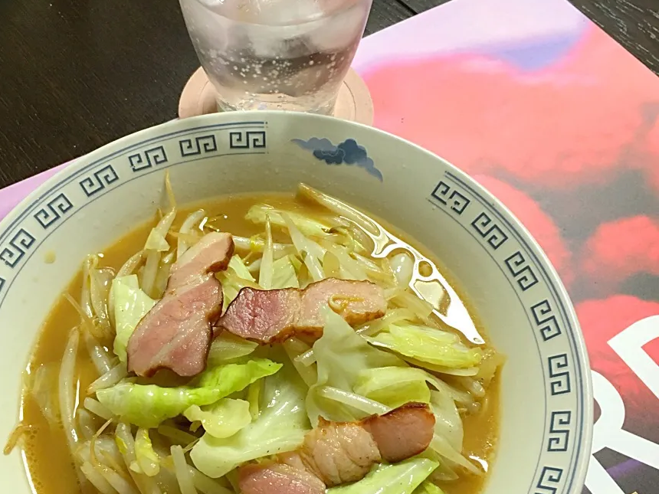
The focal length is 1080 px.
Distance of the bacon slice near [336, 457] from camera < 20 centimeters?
no

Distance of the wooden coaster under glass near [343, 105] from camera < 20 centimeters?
no

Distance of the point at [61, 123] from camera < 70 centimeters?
yes

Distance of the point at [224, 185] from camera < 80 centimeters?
yes

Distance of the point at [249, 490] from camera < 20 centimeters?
no

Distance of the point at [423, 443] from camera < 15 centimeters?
no

